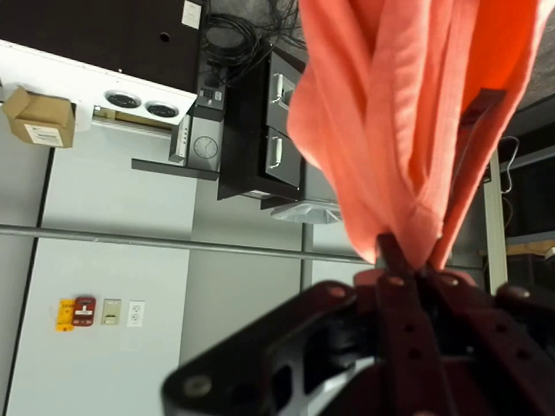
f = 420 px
Q1. Locate a paper label with one point.
A1. (43, 135)

Q2. Please tell me the depth of pixel (208, 124) as seen from the camera. A rough figure will do. Reply in plain English.
A2. Around 2.3 meters.

Q3. Is pixel (62, 297) less than 3 meters from the camera?
A3. Yes.

